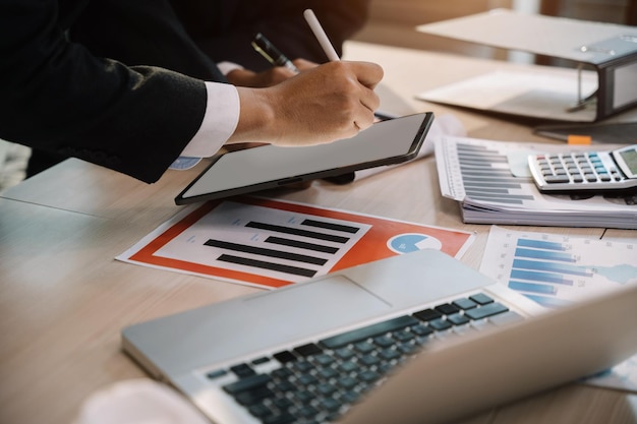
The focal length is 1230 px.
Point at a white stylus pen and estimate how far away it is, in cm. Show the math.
Position in the image: (321, 36)
Edges: (306, 9), (336, 60)
Size in pixels = √((336 - 306)² + (60 - 9)²) = 59 px
Actual size ≈ 5.1 cm
Depth = focal length · actual size / size in pixels = 1230 · 5.1 / 59 = 106.3 cm
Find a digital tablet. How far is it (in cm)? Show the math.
Position in the image: (307, 161)
Edges: (175, 197), (427, 130)
Size in pixels = √((427 - 175)² + (197 - 130)²) = 261 px
Actual size ≈ 22.8 cm
Depth = focal length · actual size / size in pixels = 1230 · 22.8 / 261 = 107.4 cm
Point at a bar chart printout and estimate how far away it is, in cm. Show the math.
Position in the image: (282, 240)
Edges: (117, 258), (471, 237)
Size in pixels = √((471 - 117)² + (258 - 237)²) = 355 px
Actual size ≈ 28.5 cm
Depth = focal length · actual size / size in pixels = 1230 · 28.5 / 355 = 98.7 cm
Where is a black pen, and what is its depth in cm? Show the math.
Position in the image: (272, 53)
Edges: (254, 39), (297, 72)
Size in pixels = √((297 - 254)² + (72 - 39)²) = 54 px
Actual size ≈ 5.4 cm
Depth = focal length · actual size / size in pixels = 1230 · 5.4 / 54 = 123.0 cm
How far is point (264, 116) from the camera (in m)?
1.001
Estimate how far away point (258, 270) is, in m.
0.937
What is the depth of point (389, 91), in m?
1.408
